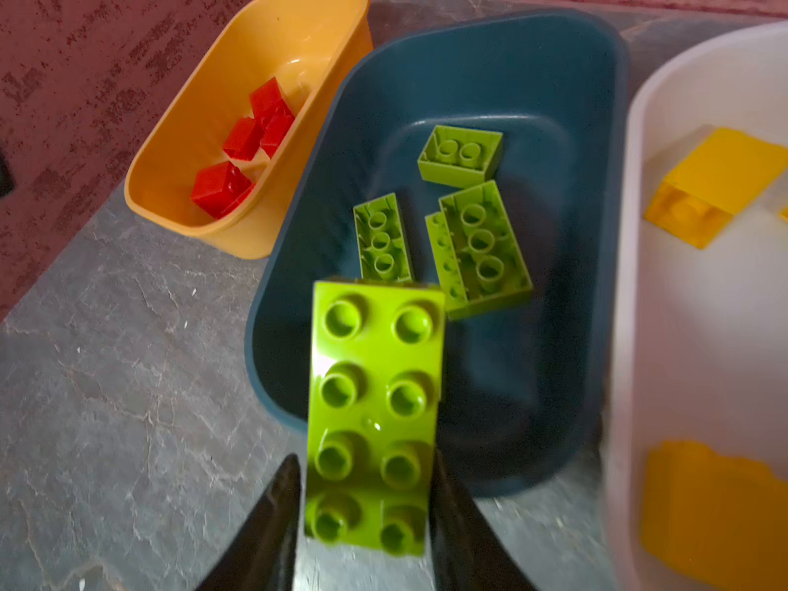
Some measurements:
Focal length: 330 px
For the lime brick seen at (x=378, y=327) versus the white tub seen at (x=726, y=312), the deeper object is the white tub.
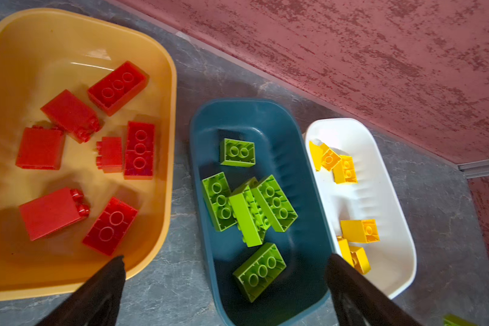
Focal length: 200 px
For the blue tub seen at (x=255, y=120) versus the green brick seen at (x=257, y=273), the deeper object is the blue tub.
